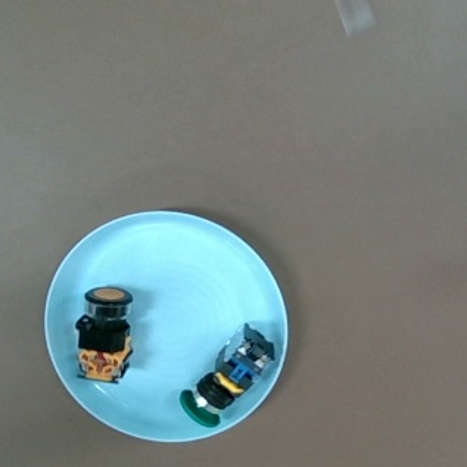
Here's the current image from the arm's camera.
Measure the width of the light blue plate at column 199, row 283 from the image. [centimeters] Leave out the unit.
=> 18.5
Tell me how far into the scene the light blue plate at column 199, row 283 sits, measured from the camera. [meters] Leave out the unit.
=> 0.443
